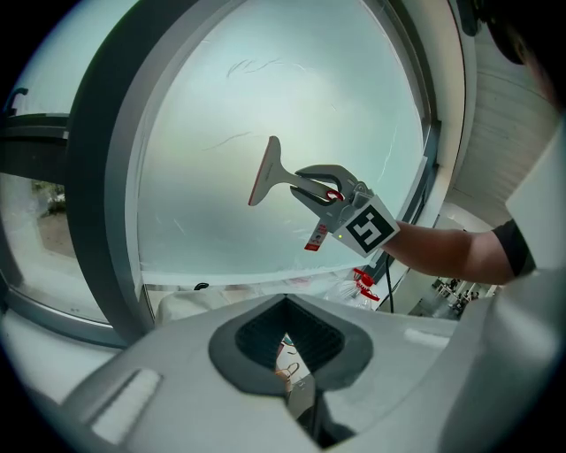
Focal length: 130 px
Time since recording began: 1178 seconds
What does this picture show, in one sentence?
A hand-held gripper with a black-and-white marker on it is holding a squeegee up in front of a large window pane.

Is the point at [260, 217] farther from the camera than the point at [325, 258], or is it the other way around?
The point at [325, 258]

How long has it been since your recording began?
It has been 1178 seconds since the recording began.

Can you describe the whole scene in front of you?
A large, hazy window pane in a dark frame fills most of the wide, rounded view, and a grey gripper holds a squeegee in front of it. A person's bare arm reaches in from the right behind that gripper, which carries a black-and-white square marker. Your own gripper's dark jaws are at the bottom, and something red lies near the base of the window.

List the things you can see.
Window, squeegee, gripper with a square marker, person's arm, red object, dark jaws

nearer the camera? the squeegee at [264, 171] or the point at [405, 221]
The squeegee at [264, 171]

